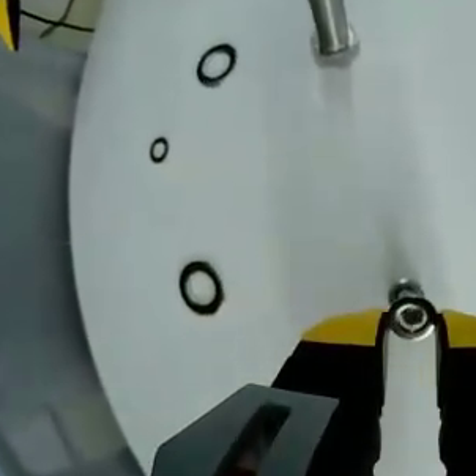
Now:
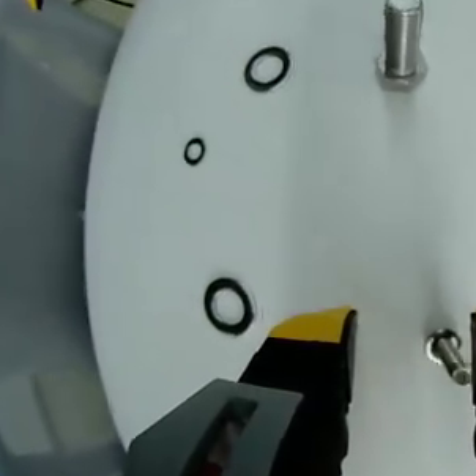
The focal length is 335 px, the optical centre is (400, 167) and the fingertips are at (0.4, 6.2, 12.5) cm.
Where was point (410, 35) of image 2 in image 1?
[335, 12]
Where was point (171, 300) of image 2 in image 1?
[152, 290]
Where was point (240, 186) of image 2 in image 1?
[201, 175]
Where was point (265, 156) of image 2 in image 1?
[221, 144]
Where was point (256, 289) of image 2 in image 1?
[224, 269]
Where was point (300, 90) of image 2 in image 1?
[247, 79]
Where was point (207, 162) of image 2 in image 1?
[170, 158]
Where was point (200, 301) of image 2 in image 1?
[176, 286]
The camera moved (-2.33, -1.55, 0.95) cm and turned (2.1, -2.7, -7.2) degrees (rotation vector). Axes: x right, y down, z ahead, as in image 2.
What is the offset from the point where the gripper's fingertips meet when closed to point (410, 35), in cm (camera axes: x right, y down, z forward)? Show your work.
Same point in image 1: (335, 12)
Lens distortion: too large to triangulate
Estimated depth ≈ 16.2 cm
Right of the camera ≈ 0.5 cm
Down from the camera ≈ -6.8 cm
From the fingertips = (right, down, depth) − fingertips = (0.5, -6.8, 16.2) − (0.4, 6.2, 12.5) = (0.1, -13.0, 3.7) cm
Would closing now pinch that exact spot? no
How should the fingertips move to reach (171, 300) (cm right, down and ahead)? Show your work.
Same point in image 1: (152, 290)
Lens distortion: too large to triangulate
Estimated depth ≈ 16.5 cm
Right of the camera ≈ -14.7 cm
Down from the camera ≈ 8.5 cm
From the fingertips = (right, down, depth) − fingertips = (-14.7, 8.5, 16.5) − (0.4, 6.2, 12.5) = (-15.1, 2.3, 4.0) cm
Would closing now pinch that exact spot? no
